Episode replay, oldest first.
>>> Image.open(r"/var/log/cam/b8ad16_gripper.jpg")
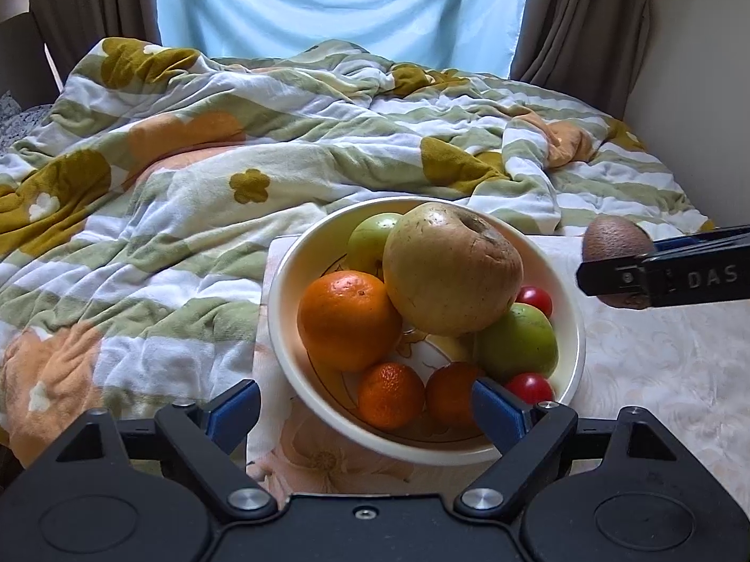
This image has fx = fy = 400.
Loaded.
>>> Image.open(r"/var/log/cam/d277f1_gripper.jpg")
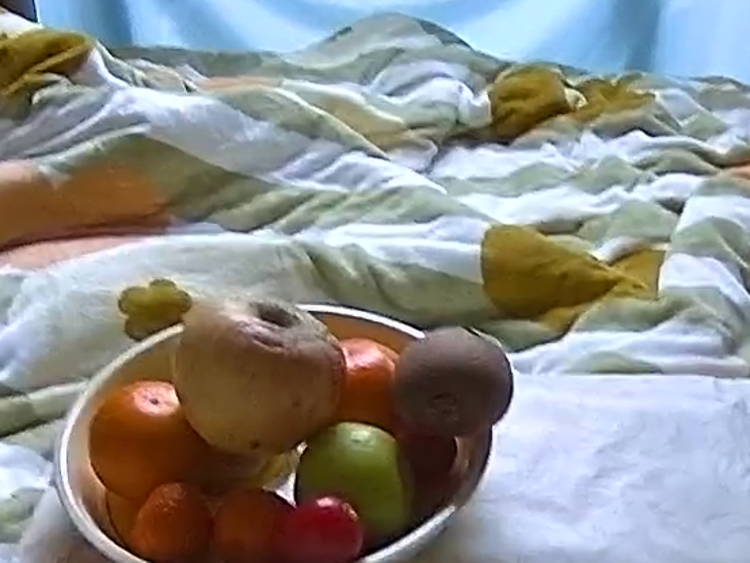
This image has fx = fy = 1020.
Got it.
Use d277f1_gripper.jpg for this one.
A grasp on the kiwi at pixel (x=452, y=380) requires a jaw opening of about 1.9 inches.
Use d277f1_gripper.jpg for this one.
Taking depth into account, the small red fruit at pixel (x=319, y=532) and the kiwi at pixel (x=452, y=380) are 3.4 inches apart.
